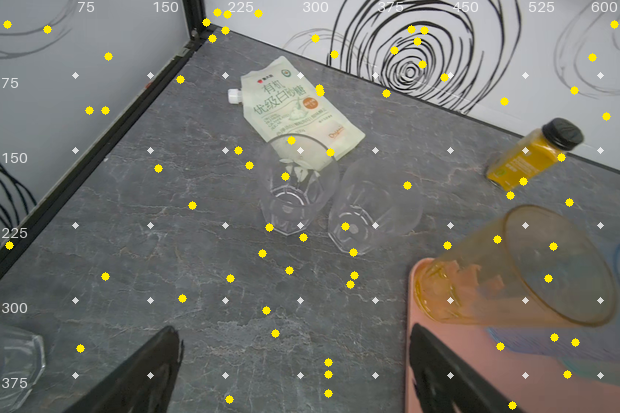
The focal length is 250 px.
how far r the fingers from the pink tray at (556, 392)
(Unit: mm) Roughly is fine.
367 millimetres

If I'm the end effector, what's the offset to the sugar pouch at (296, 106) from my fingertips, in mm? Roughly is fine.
right 6 millimetres, then up 31 millimetres, then forward 349 millimetres

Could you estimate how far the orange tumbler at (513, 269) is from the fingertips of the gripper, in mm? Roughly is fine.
170 millimetres

